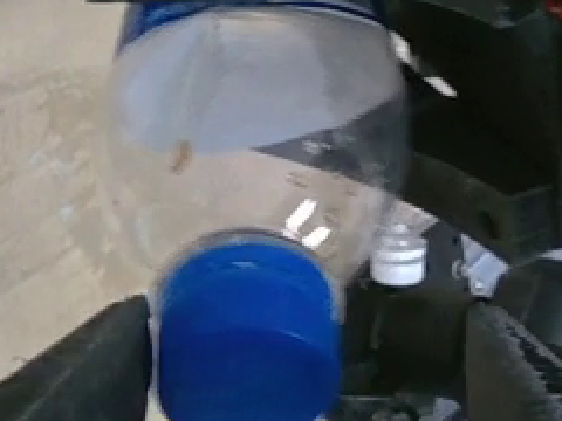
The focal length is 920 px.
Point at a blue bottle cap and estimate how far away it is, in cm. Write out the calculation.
Position in the image: (249, 340)
Edge pixels: (156, 345), (341, 332)
Size in pixels = √((341 − 156)² + (345 − 332)²) = 185 px
Actual size ≈ 2.8 cm
Depth = focal length × actual size ÷ size in pixels = 920 × 2.8 ÷ 185 = 13.9 cm
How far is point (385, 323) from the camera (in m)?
0.526
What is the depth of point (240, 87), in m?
0.181
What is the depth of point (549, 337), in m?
0.460
